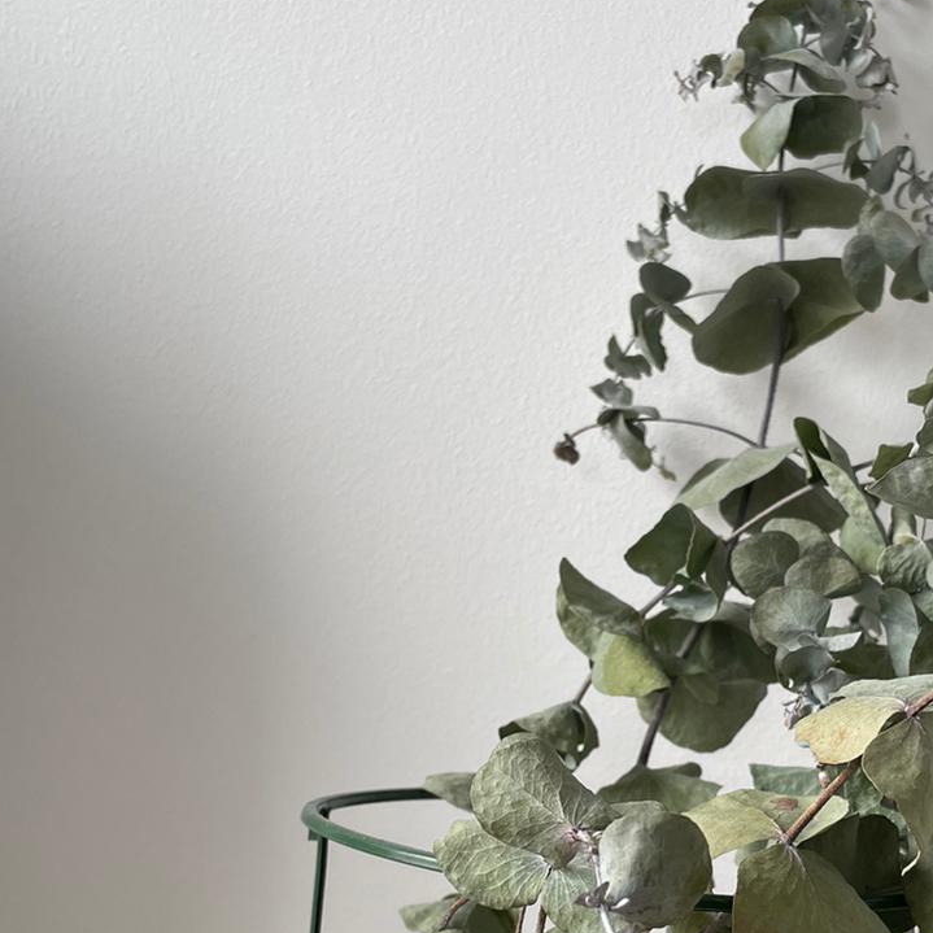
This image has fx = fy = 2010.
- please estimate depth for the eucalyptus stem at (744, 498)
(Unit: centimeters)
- Roughly 69.4 cm
